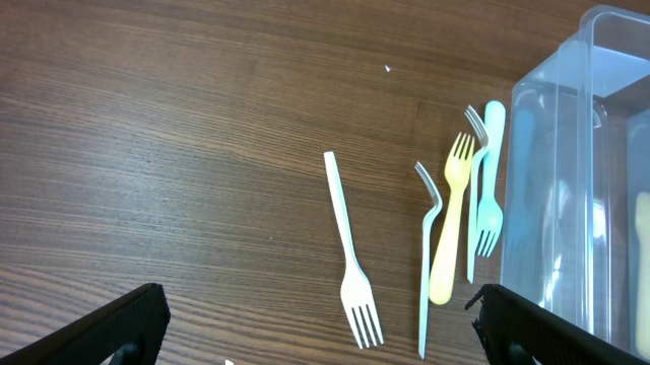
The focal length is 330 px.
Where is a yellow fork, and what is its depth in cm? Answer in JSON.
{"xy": [459, 160], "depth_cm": 31.7}
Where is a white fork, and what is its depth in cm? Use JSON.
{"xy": [358, 299], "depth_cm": 27.7}
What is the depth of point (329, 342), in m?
0.27
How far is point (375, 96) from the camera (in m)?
0.33
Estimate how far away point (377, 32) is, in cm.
34.4
